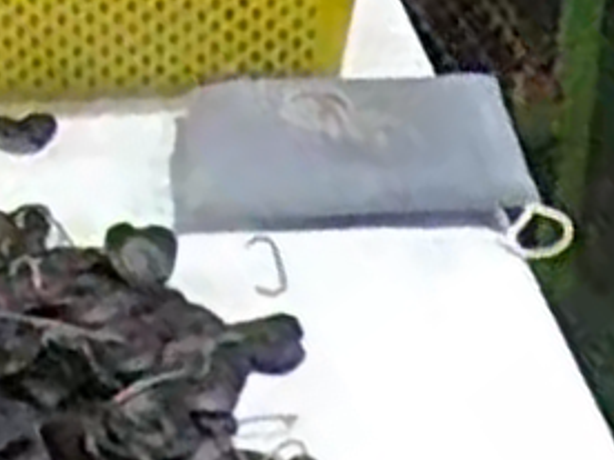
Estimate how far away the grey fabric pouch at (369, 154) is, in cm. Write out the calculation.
Edge pixels: (170, 193), (572, 222)
Actual size ≈ 20.0 cm
Size in the image = √((572 - 170)² + (222 - 193)²) = 403 px
Focal length ≈ 1680 px
Depth = focal length · actual size / size in the image = 1680 · 20.0 / 403 = 83.4 cm
